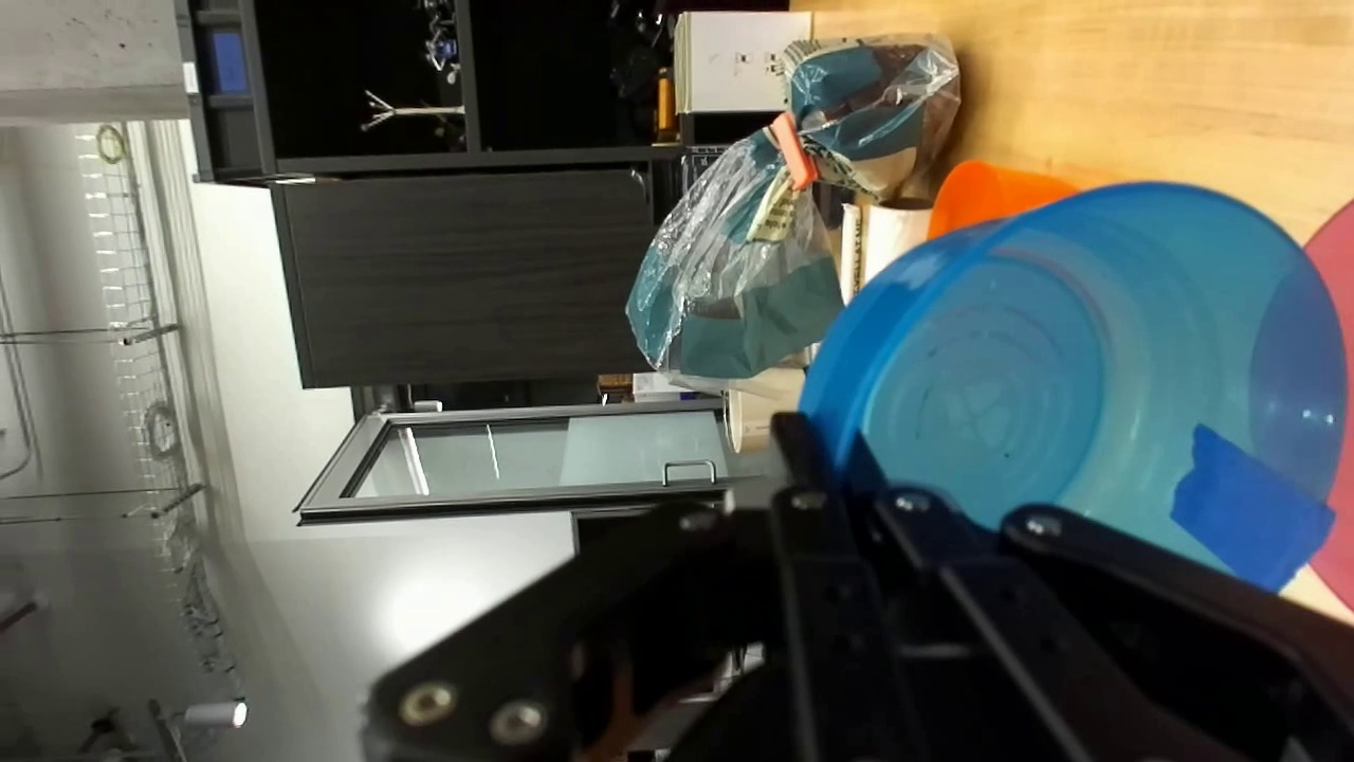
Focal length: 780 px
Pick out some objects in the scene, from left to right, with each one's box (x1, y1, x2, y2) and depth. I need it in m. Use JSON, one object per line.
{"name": "black shelf", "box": [277, 146, 684, 176], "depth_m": 1.337}
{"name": "glass door", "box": [298, 400, 769, 523], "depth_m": 4.395}
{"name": "black shelf", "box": [454, 0, 483, 152], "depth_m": 1.320}
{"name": "clear plastic bag", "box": [626, 36, 958, 389], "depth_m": 0.595}
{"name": "white box", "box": [675, 12, 812, 113], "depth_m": 0.916}
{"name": "orange plastic cup", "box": [928, 161, 1078, 239], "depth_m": 0.434}

